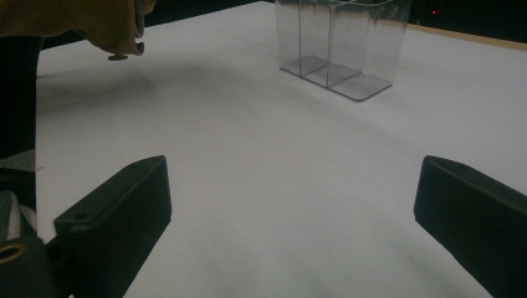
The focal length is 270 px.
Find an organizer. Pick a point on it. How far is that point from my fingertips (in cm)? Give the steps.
Where the fingertips would meet: at (284, 164), depth ~ 11.2 cm
Organizer: at (341, 36), depth ~ 24.2 cm
Forward = object depth - fingertip depth = 24.2 - 11.2 = 13.0 cm
Right of the fingertips ~ 6.1 cm
Down from the fingertips ~ -10.7 cm
Straight-line distance = sqrt(forward**2 + right**2 + down**2) = sqrt(13.0**2 + 6.1**2 + (-10.7)**2) = 17.9 cm
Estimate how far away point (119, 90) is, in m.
0.328
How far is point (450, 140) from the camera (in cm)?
20.8
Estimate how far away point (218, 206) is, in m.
0.173
